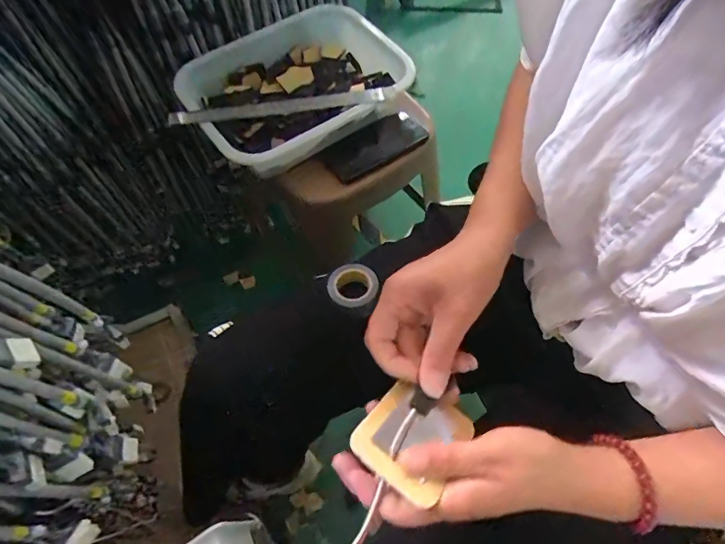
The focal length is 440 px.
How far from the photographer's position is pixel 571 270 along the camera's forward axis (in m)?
0.342

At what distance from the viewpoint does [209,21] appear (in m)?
0.720

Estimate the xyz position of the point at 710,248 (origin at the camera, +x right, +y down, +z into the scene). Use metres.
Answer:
(0.168, -0.011, 0.208)

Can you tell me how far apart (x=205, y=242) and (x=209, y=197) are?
0.225 m

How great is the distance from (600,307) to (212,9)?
0.712m

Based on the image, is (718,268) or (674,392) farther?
(674,392)

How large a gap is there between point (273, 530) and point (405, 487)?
0.551m

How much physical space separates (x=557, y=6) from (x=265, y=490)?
0.756 meters

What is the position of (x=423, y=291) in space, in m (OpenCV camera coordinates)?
(0.042, 0.013, 0.300)

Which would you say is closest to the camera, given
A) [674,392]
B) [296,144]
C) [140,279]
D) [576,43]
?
[576,43]

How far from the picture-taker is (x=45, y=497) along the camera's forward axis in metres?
0.363

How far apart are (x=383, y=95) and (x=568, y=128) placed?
1.475 feet

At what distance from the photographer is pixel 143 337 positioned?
3.190 feet

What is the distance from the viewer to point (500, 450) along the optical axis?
266 millimetres

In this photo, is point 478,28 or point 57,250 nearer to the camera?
point 57,250

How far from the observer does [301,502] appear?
2.403 feet

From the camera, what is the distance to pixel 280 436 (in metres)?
0.810

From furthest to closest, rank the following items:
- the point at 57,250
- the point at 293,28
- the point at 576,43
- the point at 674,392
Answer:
the point at 57,250
the point at 293,28
the point at 674,392
the point at 576,43

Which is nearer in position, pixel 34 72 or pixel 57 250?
pixel 34 72

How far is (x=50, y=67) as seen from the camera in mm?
655

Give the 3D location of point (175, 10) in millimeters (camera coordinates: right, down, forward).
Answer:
(-273, -379, 651)

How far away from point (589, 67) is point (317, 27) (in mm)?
648

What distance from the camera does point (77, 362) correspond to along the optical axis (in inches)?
16.97
